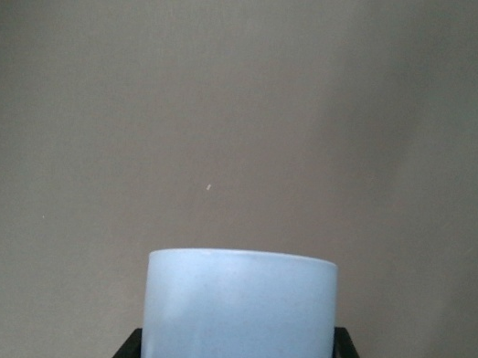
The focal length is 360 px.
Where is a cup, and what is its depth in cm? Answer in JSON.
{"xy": [240, 321], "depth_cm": 10.7}
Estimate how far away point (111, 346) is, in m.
0.459
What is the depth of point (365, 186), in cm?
44.1
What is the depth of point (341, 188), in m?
0.440
